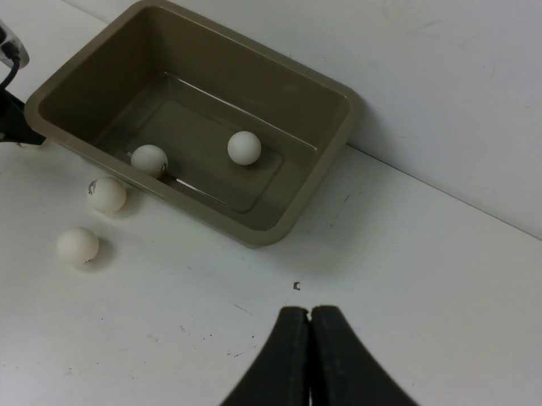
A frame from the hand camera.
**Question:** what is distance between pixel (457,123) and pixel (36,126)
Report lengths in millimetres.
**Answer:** 435 millimetres

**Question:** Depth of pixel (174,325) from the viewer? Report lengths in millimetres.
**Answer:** 524 millimetres

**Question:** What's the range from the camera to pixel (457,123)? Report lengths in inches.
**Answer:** 21.4 inches

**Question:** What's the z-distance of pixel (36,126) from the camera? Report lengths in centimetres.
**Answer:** 53.0 centimetres

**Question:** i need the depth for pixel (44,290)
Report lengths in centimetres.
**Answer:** 53.4 centimetres

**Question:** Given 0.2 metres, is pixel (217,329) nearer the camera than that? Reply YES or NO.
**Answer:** NO

